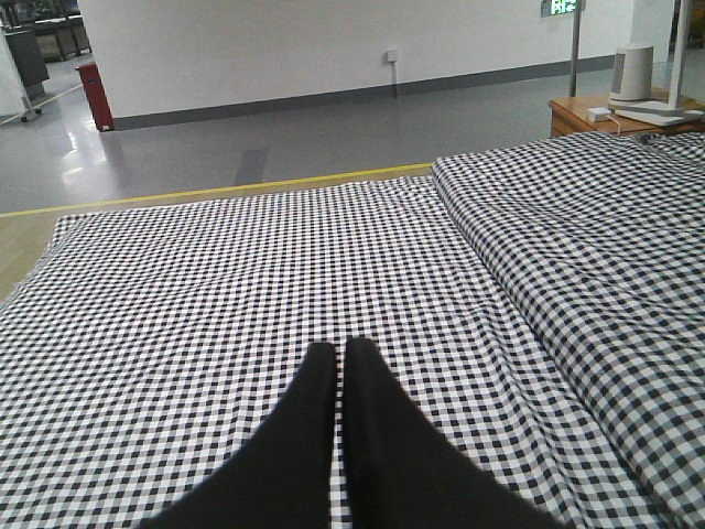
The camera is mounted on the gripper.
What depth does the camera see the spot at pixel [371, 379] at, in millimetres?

About 96 millimetres

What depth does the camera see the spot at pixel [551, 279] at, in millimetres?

About 837 millimetres

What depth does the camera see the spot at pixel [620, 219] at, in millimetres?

About 974 millimetres

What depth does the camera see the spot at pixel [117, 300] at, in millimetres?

About 1101 millimetres

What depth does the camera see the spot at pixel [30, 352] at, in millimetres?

About 969 millimetres

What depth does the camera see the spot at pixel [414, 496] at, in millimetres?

About 64 millimetres

